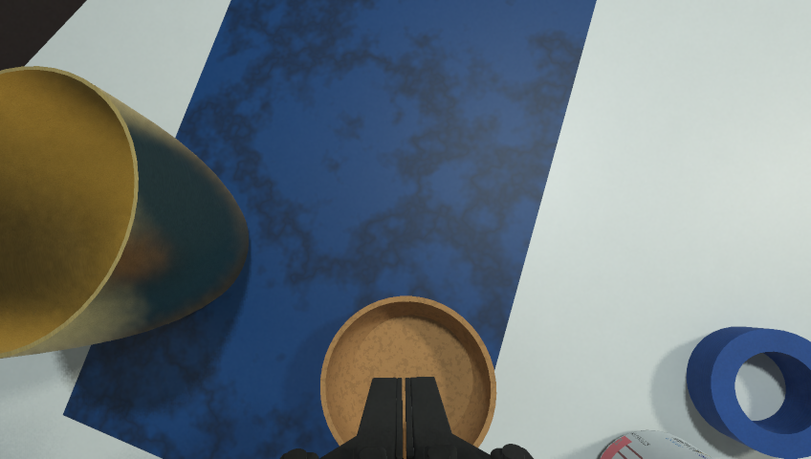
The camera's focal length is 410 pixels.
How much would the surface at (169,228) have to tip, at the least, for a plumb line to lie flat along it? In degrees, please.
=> 2
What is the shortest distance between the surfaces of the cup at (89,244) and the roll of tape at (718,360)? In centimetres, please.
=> 22
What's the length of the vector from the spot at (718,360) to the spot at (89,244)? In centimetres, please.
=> 30
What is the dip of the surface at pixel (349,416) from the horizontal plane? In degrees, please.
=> 65
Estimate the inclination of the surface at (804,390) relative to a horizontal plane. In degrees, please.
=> 90
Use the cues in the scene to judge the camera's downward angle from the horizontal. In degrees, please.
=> 78
